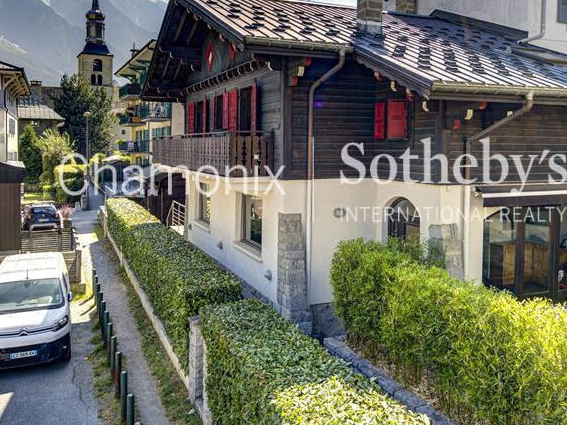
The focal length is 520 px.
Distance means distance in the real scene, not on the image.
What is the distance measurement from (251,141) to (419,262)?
15.2 feet

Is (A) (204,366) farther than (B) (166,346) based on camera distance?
No

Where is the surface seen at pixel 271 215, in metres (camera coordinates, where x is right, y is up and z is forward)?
(-0.27, -0.06, 12.57)

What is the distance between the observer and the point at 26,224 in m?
25.0

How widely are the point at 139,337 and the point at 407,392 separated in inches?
284

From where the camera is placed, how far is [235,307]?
29.8 ft

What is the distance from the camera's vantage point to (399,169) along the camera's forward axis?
1151cm

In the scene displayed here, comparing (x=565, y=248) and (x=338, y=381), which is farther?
(x=565, y=248)

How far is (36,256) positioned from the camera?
14545 millimetres

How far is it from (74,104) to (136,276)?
41851 mm

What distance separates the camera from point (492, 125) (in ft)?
33.3

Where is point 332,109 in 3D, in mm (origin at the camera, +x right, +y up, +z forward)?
(1156, 2420, 11903)

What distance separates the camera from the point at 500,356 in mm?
6089

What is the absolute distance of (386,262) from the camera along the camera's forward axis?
9126 millimetres

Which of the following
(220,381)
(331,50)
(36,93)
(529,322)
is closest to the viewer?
(529,322)

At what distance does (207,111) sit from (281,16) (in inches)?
227

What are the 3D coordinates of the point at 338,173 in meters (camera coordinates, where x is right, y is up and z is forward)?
(1.31, 0.94, 12.14)

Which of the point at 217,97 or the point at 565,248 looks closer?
the point at 565,248

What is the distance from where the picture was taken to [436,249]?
1056 centimetres

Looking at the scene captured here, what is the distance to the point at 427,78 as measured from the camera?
8751 millimetres

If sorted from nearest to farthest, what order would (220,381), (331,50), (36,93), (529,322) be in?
(529,322) < (220,381) < (331,50) < (36,93)

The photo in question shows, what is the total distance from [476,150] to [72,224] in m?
24.0

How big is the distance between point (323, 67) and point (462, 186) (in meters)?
4.11
